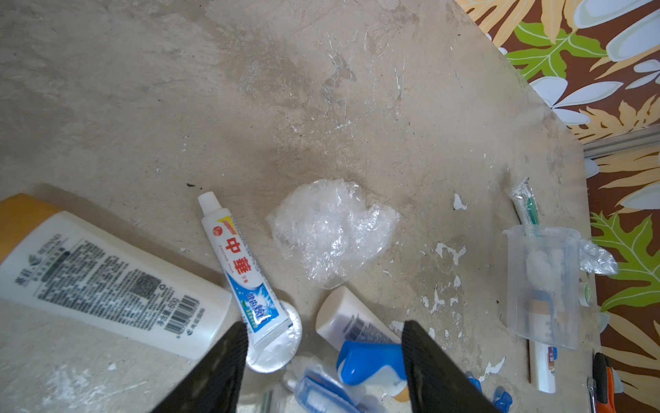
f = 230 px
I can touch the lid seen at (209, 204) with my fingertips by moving 8.2cm left, 1.5cm up and 8.1cm forward.
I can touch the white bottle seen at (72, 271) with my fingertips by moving 12.8cm left, 0.8cm up and 2.6cm forward.
